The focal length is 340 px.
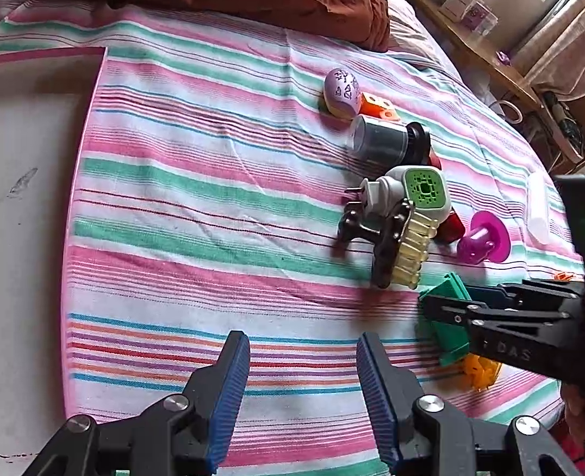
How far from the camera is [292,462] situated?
15.2cm

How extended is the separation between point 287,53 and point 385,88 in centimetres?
14.5

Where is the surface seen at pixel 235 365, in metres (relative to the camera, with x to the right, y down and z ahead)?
(-0.019, 0.041, 0.102)

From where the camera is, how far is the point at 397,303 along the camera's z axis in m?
0.240

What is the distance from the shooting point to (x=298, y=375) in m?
0.180

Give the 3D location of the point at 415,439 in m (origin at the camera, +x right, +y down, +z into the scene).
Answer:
(0.030, 0.050, 0.068)

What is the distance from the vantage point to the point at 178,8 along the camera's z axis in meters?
0.310

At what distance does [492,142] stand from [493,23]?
43.80 inches

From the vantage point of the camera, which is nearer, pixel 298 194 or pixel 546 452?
pixel 546 452

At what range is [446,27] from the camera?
0.807 meters

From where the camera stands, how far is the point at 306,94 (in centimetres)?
32.6

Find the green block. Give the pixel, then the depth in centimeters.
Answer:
(449, 337), 22.7 centimeters

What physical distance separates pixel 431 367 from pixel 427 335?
26 millimetres

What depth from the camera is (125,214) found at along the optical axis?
0.185 m

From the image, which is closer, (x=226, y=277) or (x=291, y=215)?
(x=226, y=277)

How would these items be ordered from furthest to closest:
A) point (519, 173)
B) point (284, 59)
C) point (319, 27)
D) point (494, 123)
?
1. point (494, 123)
2. point (519, 173)
3. point (319, 27)
4. point (284, 59)

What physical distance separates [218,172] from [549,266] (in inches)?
18.86

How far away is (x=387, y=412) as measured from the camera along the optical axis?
77 millimetres
